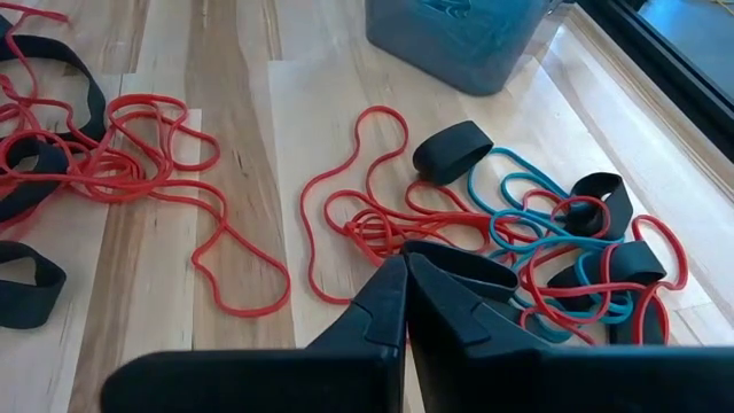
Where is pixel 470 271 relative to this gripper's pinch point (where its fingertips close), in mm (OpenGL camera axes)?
(35, -11, -68)

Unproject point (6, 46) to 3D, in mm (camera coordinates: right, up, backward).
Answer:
(-235, 103, -237)

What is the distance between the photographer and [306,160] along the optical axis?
224 mm

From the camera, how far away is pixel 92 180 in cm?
18.5

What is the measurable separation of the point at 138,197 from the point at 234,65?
0.402 feet

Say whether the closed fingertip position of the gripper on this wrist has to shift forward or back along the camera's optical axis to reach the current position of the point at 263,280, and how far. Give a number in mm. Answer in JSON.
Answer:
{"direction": "forward", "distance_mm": 70}

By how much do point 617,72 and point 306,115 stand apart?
269 millimetres

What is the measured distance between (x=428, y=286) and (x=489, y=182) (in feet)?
0.535

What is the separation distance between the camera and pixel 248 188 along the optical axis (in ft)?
0.682

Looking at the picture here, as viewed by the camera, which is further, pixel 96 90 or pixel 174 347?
pixel 96 90

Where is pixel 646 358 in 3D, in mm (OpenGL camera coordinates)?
(25, -14, -35)

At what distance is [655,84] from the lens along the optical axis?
1.026 feet

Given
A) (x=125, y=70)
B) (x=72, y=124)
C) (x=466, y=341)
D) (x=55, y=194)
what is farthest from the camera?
(x=125, y=70)

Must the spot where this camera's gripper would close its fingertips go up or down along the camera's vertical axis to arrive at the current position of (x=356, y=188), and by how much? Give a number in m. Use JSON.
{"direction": "up", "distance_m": 0.030}

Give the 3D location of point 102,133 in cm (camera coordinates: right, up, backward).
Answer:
(-15.7, 4.3, -21.2)

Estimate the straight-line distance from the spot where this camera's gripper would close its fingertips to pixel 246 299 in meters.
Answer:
0.098

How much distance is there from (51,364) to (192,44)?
225mm

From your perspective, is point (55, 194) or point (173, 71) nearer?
point (55, 194)

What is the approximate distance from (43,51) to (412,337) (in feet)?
1.015

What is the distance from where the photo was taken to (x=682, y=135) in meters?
0.278

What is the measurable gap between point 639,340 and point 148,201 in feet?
0.822

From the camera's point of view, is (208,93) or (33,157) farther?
(208,93)

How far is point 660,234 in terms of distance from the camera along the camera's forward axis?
0.728ft

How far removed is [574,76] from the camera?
1.004 feet

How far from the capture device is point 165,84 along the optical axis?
248mm

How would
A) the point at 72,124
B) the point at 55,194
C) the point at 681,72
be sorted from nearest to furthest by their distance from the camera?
the point at 55,194
the point at 72,124
the point at 681,72

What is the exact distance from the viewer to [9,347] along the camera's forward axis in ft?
0.496
